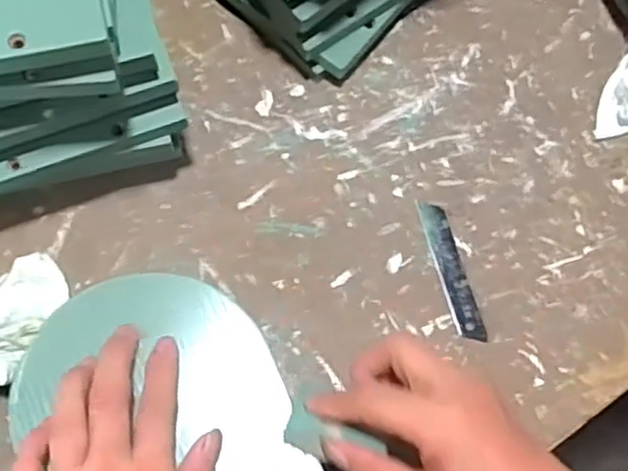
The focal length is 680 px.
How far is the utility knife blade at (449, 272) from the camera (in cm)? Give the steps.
Endpoints: (427, 202), (475, 341)
Actual span ~ 9.8 cm
Apparent span = sqrt((475 - 427)**2 + (341 - 202)**2) = 147 px
Distance = focal length * actual span / apparent span = 680 * 9.8 / 147 = 45.3 cm
